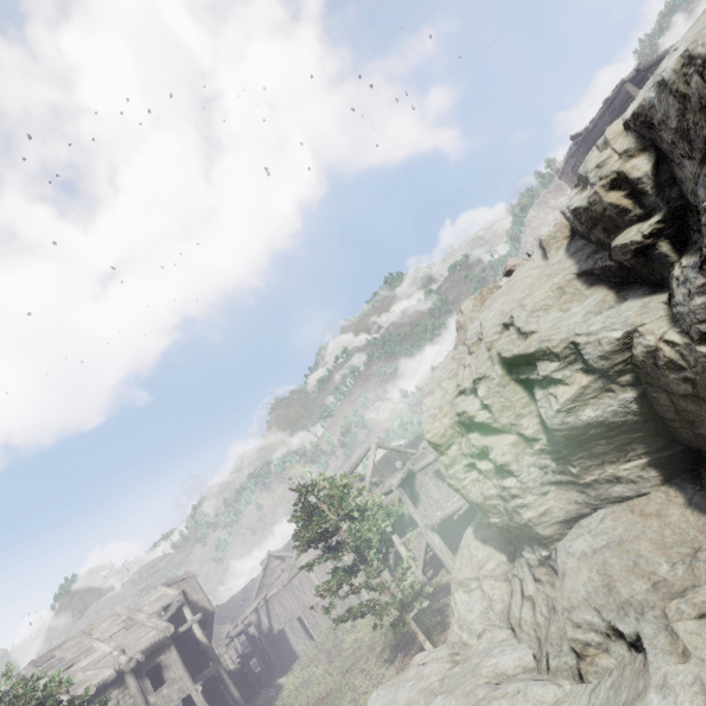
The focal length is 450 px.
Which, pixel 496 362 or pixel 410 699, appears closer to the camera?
pixel 496 362

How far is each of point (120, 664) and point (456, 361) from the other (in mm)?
22299

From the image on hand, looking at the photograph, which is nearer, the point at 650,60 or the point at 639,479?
the point at 639,479

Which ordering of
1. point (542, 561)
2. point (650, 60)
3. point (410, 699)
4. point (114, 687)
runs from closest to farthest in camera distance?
point (542, 561) < point (410, 699) < point (114, 687) < point (650, 60)

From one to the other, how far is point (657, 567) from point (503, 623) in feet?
15.0

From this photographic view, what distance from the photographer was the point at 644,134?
464cm

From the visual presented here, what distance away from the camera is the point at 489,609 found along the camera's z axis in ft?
30.9

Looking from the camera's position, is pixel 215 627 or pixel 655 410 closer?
pixel 655 410

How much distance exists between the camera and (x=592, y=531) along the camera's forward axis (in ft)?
21.7

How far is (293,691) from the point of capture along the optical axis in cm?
2690

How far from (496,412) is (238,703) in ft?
87.1

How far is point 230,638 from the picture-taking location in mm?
40705

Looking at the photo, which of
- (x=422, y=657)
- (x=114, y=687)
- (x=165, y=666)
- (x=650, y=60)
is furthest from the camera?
(x=650, y=60)

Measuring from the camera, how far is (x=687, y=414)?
509 centimetres

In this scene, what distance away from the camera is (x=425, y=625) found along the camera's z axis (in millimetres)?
18275

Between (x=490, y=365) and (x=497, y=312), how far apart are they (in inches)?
39.4

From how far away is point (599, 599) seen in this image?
590cm

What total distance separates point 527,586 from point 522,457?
285 cm

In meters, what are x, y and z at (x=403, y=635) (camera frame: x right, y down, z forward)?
(2.35, 13.11, 20.48)

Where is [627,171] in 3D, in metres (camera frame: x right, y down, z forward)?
(2.95, -1.94, 4.83)

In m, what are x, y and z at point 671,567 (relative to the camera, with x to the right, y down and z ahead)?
(3.77, 2.53, 5.25)

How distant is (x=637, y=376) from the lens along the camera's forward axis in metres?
5.43

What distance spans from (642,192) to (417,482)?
937 inches
